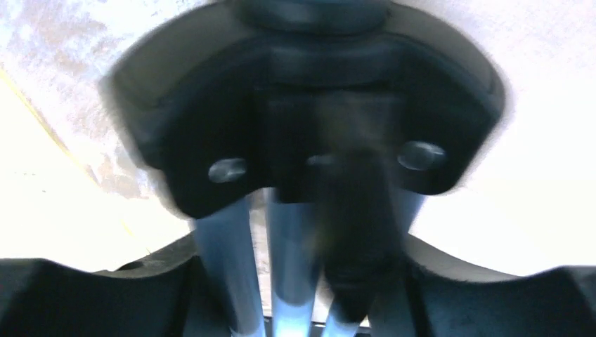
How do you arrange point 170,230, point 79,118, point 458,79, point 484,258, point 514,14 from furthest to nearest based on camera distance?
point 484,258, point 170,230, point 79,118, point 514,14, point 458,79

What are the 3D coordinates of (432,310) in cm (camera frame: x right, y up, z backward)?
(2.6, -2.8, -6.1)

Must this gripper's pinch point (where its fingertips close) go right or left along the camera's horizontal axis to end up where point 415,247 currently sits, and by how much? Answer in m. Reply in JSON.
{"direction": "right", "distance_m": 0.034}

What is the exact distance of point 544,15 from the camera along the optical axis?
0.082m

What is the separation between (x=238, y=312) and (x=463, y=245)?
14.6 centimetres

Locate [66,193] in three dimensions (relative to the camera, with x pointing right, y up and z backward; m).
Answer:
(-0.117, -0.010, -0.149)

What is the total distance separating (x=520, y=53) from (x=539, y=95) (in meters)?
0.021

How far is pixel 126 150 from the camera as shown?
0.125 meters

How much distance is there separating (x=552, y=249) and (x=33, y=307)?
0.790ft

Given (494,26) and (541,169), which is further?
(541,169)

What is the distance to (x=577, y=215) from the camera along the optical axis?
15.6 centimetres

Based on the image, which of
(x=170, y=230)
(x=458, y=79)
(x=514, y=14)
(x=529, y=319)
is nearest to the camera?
(x=529, y=319)

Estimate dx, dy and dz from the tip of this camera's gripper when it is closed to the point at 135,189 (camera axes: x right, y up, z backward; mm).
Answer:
(-79, 18, 3)

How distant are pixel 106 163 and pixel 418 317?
0.438 ft

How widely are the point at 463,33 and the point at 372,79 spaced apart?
0.044 metres

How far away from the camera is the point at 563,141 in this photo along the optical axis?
117mm

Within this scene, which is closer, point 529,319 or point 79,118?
point 529,319

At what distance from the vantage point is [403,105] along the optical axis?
63 mm

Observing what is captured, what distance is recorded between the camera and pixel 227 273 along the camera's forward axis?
0.277ft

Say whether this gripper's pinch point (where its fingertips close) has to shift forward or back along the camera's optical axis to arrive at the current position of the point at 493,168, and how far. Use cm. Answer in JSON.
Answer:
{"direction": "back", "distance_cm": 1.8}

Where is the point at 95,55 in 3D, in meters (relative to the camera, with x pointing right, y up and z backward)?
(-0.064, 0.036, -0.093)

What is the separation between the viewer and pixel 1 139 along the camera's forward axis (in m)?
0.121

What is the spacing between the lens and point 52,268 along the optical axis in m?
0.038

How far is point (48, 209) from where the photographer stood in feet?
0.526

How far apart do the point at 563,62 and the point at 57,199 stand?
0.218 metres

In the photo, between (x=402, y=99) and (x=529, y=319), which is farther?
(x=402, y=99)

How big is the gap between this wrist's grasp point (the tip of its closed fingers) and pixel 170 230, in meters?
0.080
